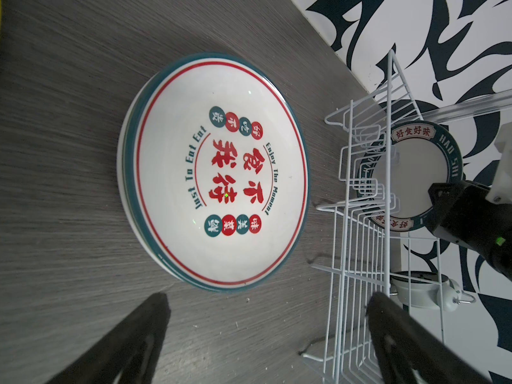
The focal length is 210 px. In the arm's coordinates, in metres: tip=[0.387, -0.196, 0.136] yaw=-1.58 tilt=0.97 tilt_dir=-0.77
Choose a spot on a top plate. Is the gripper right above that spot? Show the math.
Top plate: pixel (213, 176)
Spot straight below the gripper: (263, 306)
Offset right in the image ≈ 0.035 m (measured in the arm's xy plane; from this camera angle, the point appears left of the landing spot)
Offset up in the image ≈ 0.074 m
Image right, in the arm's axes = (cos(yaw), sin(yaw)) = (cos(-1.58), sin(-1.58)) = (-0.009, -1.000)
Image up, in the arm's axes = (-sin(yaw), cos(yaw)) = (1.000, -0.009)
Move = offset right × image right + offset up × image up = 0.035 × (-0.009, -1.000) + 0.074 × (1.000, -0.009) = (0.074, -0.036) m
Target = tip + move = (0.387, -0.196) + (0.074, -0.036) = (0.461, -0.232) m
Distance to move = √(0.074² + (-0.036)²) = 0.082 m
Lined up (within 0.02 m)? 0.082 ≥ 0.02, so no
